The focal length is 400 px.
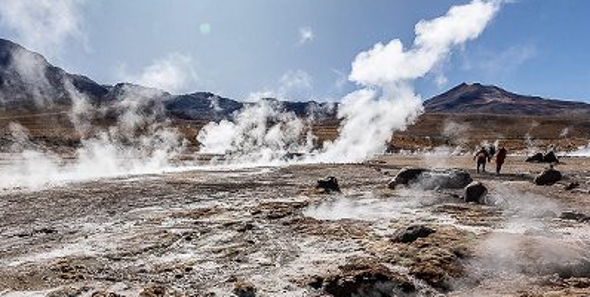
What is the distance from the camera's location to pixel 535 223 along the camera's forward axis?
14533 millimetres

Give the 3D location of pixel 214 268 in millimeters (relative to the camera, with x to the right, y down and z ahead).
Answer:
(-1983, 2832, 9421)

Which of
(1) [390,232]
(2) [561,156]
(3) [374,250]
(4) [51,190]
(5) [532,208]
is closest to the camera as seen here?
(3) [374,250]

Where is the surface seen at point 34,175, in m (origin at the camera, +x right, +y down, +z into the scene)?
(-20.20, 2.25, 27.63)

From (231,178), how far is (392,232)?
58.6 ft

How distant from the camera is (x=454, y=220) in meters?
15.3

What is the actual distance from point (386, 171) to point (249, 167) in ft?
42.7

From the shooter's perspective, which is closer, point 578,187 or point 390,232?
point 390,232

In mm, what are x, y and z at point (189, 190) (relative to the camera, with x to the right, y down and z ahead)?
(-6221, 2463, 22394)

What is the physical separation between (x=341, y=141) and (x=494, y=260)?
60.5m

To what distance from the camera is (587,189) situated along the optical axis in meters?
22.9

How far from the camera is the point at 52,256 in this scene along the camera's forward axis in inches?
380

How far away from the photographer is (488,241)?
11.0 m

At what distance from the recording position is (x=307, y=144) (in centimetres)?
7923

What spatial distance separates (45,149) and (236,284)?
60413 mm

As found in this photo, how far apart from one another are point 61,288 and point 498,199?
18291mm

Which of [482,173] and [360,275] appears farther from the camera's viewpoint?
[482,173]

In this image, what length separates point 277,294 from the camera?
8.01 meters

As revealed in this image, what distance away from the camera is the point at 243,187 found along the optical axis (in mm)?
24423

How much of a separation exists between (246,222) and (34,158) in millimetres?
42084

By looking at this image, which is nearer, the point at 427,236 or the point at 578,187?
the point at 427,236

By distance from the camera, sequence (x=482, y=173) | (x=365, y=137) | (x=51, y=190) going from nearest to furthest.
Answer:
(x=51, y=190) → (x=482, y=173) → (x=365, y=137)

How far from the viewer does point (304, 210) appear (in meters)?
17.4
